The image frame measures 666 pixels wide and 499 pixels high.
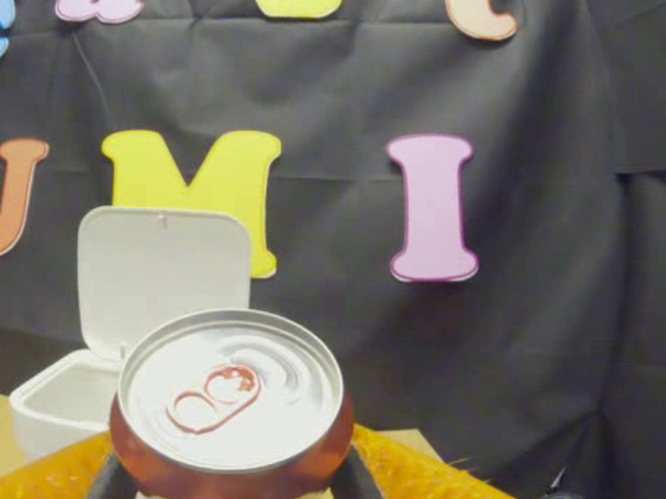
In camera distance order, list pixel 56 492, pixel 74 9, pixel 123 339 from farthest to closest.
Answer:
1. pixel 74 9
2. pixel 123 339
3. pixel 56 492

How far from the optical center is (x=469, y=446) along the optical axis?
844mm

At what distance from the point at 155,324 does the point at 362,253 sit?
441 millimetres

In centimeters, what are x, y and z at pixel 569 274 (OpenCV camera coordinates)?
(49.3, 6.0, 82.0)

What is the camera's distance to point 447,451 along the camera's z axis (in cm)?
84.8

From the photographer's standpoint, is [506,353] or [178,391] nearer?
[178,391]

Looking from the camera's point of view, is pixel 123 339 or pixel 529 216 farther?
pixel 529 216

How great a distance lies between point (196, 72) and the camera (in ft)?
2.64

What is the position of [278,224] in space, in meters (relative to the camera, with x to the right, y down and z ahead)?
(-0.099, -0.052, 0.810)

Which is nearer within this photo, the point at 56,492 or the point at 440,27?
the point at 56,492

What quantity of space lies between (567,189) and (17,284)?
1154 mm

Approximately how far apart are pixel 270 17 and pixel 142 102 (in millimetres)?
344

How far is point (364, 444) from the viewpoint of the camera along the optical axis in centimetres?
13.0

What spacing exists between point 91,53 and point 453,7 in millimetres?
806

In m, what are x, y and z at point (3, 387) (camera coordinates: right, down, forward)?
(-0.711, 0.366, 0.742)

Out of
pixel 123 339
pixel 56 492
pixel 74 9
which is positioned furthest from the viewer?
pixel 74 9

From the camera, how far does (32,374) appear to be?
2.455 feet

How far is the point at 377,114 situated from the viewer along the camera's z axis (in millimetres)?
827

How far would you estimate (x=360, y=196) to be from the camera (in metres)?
0.81

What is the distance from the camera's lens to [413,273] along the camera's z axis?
805mm

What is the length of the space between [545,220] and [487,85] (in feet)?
1.05

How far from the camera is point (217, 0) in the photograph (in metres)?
0.81

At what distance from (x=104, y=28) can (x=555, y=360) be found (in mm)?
1275
